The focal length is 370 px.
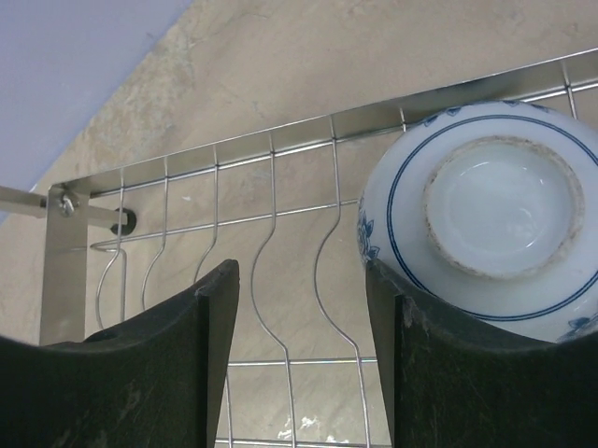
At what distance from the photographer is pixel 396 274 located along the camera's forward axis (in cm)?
12.3

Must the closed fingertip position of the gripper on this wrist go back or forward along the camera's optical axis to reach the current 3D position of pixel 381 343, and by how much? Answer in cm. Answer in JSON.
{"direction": "back", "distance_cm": 2.7}

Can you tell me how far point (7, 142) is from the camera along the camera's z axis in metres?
0.319

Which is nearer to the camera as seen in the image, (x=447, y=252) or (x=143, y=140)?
(x=447, y=252)

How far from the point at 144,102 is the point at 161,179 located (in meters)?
0.128

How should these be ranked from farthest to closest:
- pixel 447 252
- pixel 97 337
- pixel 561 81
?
pixel 561 81
pixel 447 252
pixel 97 337

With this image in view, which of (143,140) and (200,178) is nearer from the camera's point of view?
(200,178)

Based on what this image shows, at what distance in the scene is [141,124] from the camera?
32.3cm

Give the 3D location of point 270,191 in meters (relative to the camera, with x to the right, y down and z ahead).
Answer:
(-0.025, -0.027, 0.268)

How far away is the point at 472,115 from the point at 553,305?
0.072m

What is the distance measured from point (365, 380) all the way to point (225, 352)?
0.427 ft

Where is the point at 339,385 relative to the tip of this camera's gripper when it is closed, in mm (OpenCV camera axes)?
(23, 82, 79)

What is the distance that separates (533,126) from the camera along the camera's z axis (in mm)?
127

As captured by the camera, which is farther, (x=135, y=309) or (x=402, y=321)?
(x=135, y=309)

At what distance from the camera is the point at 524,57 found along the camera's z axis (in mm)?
225

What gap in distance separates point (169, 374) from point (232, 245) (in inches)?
7.86

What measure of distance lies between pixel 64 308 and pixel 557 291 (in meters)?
0.263

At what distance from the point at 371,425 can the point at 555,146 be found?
181 millimetres

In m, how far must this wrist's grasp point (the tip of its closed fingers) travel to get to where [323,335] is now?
0.103

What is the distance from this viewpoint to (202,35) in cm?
31.7

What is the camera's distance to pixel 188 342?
0.085 metres

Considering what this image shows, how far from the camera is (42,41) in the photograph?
286mm

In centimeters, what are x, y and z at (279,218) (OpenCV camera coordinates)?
(-1.8, -0.7, 26.2)

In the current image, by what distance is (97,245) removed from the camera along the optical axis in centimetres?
25.9

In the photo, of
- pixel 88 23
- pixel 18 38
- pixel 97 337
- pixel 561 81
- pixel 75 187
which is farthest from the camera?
pixel 88 23

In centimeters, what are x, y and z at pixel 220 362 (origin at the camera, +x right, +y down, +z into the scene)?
(-2.7, 4.3, 11.7)

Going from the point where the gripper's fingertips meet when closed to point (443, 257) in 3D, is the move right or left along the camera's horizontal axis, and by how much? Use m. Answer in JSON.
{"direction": "right", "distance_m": 0.048}
